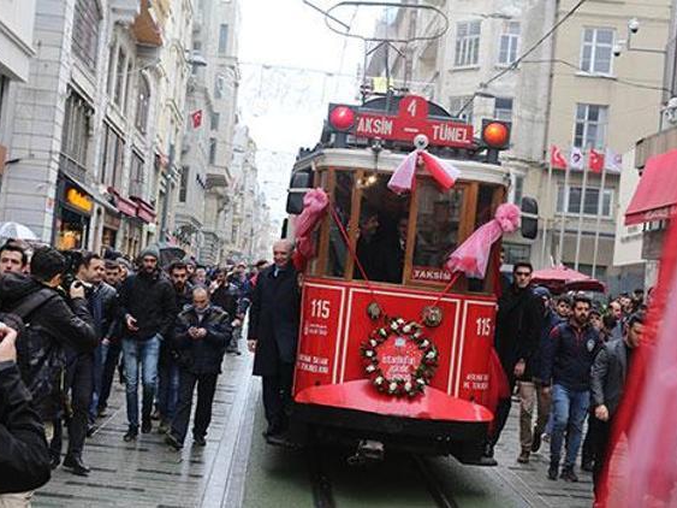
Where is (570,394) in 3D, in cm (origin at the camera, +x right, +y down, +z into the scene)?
(245, 148, 937)

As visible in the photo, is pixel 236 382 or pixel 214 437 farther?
pixel 236 382

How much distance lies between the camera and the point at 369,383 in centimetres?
752

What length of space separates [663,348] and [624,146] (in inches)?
1488

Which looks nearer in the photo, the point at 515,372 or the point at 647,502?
the point at 647,502

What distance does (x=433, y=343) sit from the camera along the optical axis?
7.65 meters

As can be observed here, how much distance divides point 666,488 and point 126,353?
808cm

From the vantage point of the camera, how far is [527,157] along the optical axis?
37.8m

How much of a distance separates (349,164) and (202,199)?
5978 cm

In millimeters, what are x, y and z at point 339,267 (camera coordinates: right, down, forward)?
(11, 122, 7892)

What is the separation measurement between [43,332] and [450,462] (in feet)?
18.8

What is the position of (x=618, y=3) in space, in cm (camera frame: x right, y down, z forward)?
(1178, -1054, 3726)

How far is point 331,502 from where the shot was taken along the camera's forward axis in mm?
7464

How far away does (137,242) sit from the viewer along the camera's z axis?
41171 mm

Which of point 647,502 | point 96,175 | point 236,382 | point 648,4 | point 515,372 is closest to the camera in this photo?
point 647,502

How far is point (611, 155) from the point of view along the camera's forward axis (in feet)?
114

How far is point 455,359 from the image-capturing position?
25.2ft

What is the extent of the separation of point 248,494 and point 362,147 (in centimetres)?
322

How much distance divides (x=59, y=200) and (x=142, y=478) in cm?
1811

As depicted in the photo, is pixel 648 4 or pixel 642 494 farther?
pixel 648 4

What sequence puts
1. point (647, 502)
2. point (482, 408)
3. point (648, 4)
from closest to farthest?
point (647, 502)
point (482, 408)
point (648, 4)

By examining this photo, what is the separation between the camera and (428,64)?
49.0 meters

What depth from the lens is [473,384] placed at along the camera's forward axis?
25.5 feet
